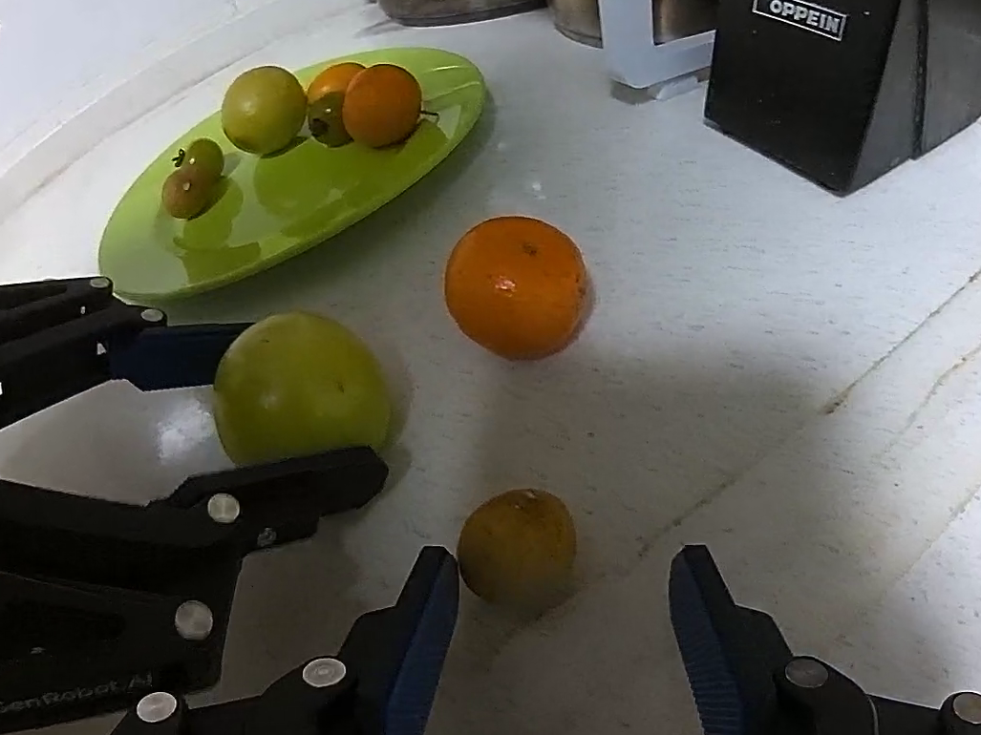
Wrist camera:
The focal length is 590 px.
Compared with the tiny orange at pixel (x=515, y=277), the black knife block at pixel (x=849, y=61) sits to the right in the photo.
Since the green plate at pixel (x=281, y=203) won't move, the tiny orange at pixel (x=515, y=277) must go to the left in the image to meet it.
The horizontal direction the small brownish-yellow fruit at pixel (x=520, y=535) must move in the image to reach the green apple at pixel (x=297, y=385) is left.
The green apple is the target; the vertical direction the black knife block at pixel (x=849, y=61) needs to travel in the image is down.
